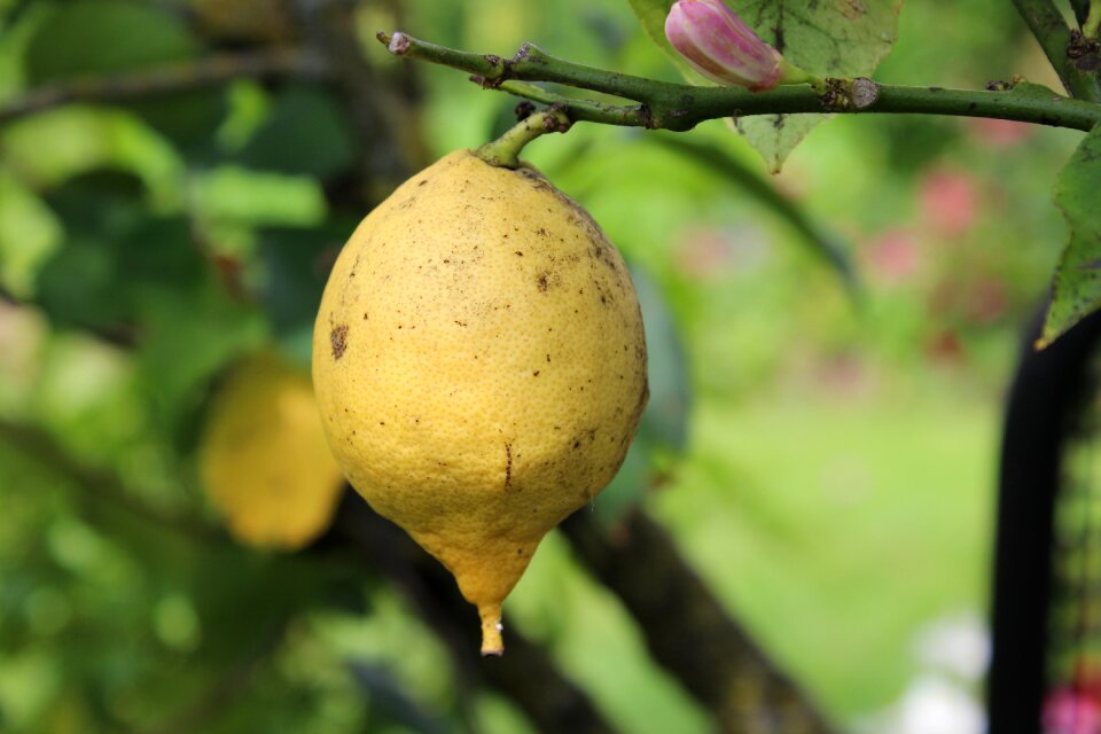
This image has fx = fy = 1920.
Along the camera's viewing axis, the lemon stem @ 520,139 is 370 millimetres out.
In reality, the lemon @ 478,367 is 63 millimetres wide.
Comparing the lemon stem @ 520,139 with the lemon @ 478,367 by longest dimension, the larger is the lemon.
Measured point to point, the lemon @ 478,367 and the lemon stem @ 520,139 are 46 millimetres apart.
